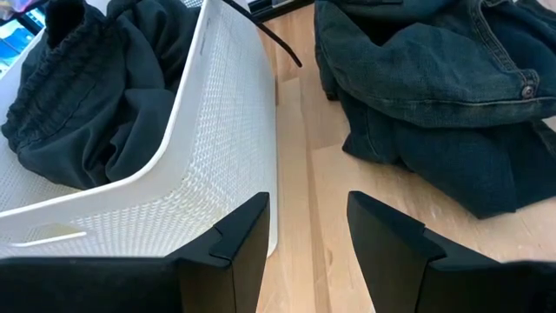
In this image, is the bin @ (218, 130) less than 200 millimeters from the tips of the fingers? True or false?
true
